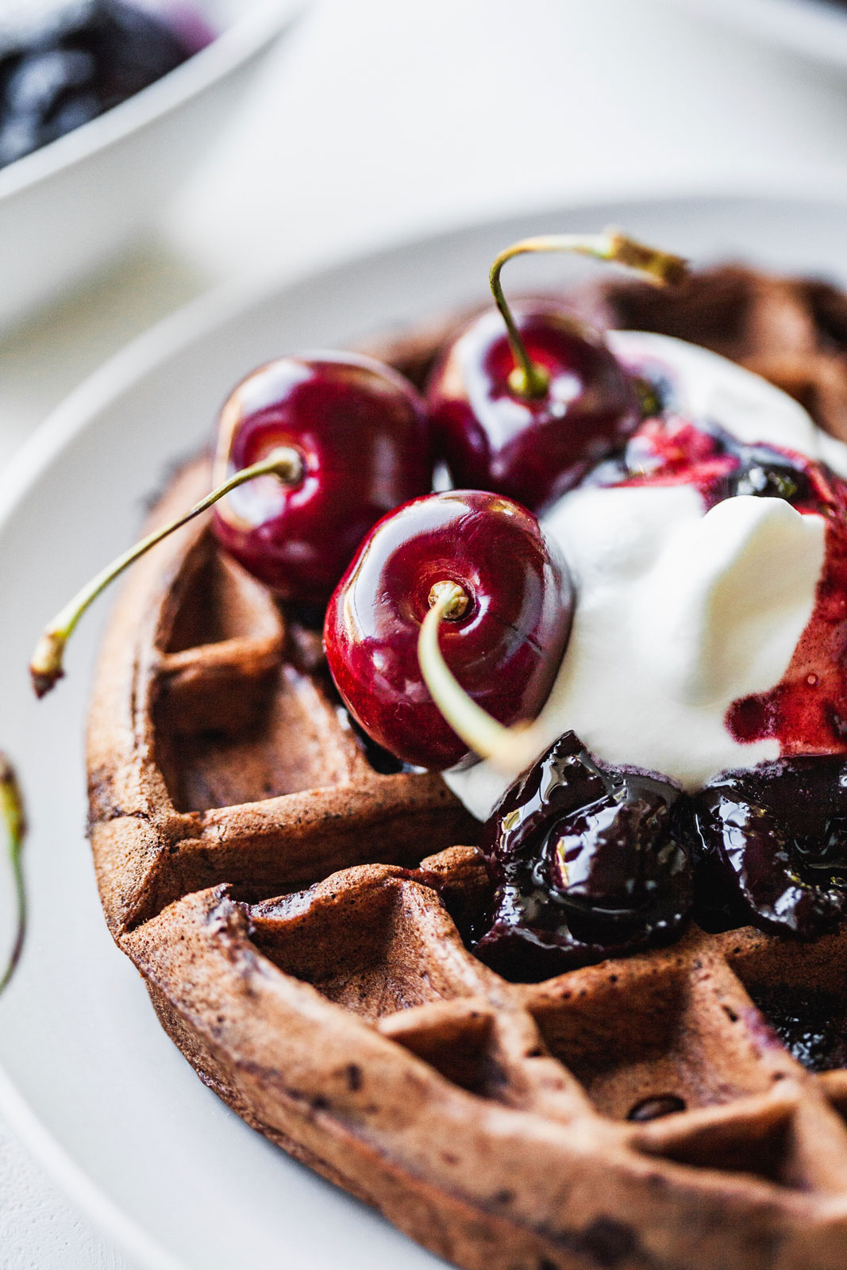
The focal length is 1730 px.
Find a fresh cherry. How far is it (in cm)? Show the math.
Location: (292, 479)
Opposite edges: (33, 681), (414, 391)
Span in pixels = sqrt((414 - 33)^2 + (681 - 391)^2) = 479 px
Actual span: about 4.9 cm
Depth = focal length * actual span / span in pixels = 1730 * 4.9 / 479 = 17.7 cm
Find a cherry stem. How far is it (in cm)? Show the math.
Location: (93, 588)
Opposite edges: (29, 664), (291, 446)
Span in pixels = sqrt((291 - 29)^2 + (664 - 446)^2) = 341 px
Actual span: about 3.3 cm
Depth = focal length * actual span / span in pixels = 1730 * 3.3 / 341 = 16.7 cm
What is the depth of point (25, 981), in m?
0.170
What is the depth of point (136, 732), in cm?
17.7
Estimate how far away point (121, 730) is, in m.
0.177
